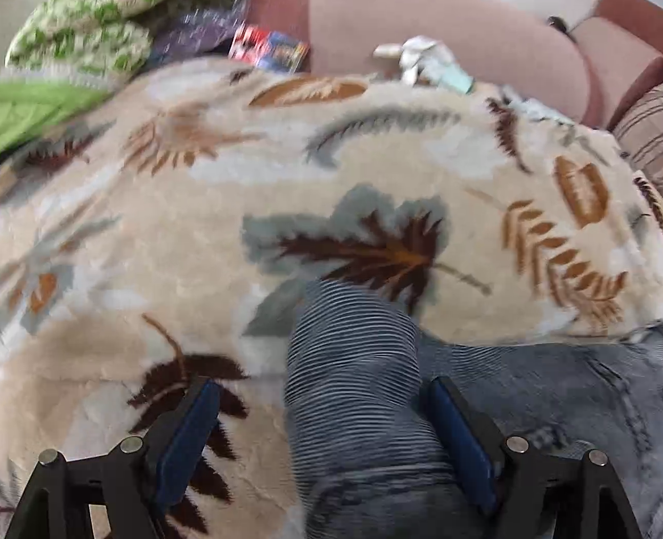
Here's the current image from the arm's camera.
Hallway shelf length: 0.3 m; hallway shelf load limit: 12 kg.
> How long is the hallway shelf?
0.3 m
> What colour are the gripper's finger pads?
dark blue
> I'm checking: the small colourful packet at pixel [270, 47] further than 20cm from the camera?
Yes.
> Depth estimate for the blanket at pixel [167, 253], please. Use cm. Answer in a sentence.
It's about 18.0cm away.
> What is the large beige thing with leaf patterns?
a blanket
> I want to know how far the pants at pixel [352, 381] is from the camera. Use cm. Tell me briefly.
9.9cm, roughly.
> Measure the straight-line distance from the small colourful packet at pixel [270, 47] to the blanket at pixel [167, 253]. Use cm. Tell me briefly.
Straight line: 38.6cm.
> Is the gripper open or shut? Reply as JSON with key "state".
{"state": "open"}
